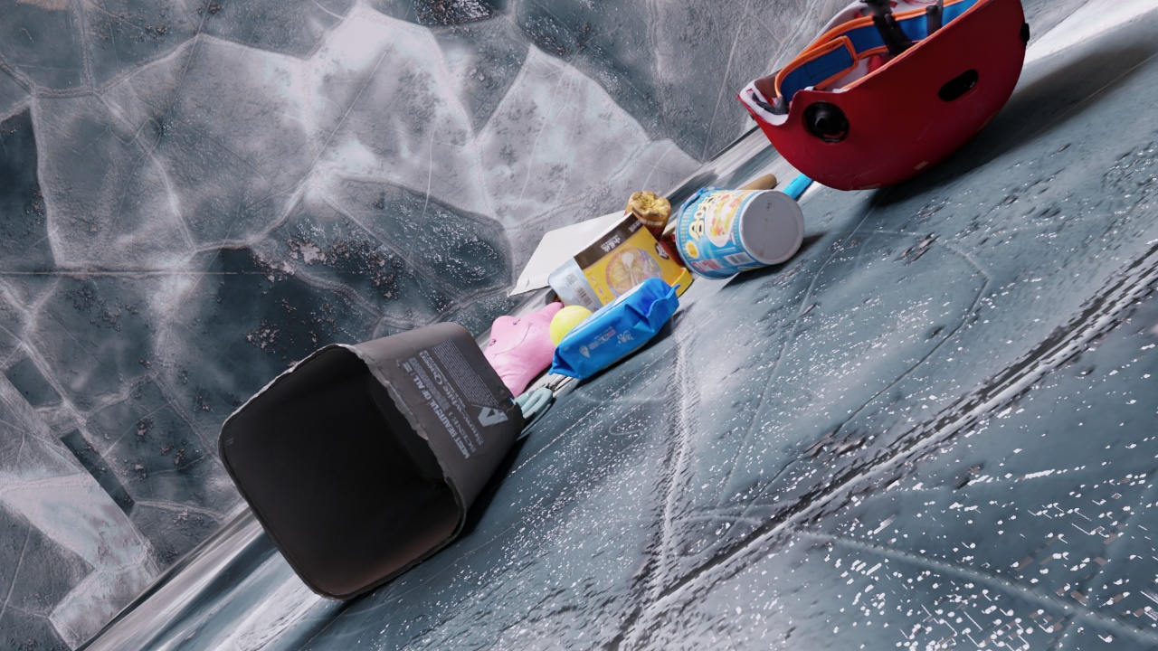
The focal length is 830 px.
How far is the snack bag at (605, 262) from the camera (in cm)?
119.6
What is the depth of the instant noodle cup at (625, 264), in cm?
103.8
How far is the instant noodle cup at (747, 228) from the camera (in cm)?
82.2
